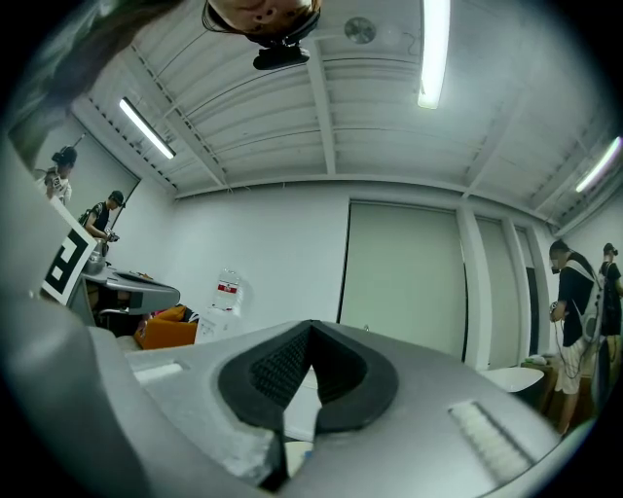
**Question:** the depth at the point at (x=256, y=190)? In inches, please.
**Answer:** 86 inches

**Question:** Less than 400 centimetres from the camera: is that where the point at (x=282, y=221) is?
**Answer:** Yes

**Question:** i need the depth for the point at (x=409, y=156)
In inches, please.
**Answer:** 53 inches

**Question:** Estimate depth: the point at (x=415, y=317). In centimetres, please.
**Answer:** 118 centimetres

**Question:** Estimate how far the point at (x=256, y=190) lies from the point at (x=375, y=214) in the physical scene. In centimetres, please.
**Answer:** 180 centimetres

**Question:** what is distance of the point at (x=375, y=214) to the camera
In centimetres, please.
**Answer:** 172 centimetres

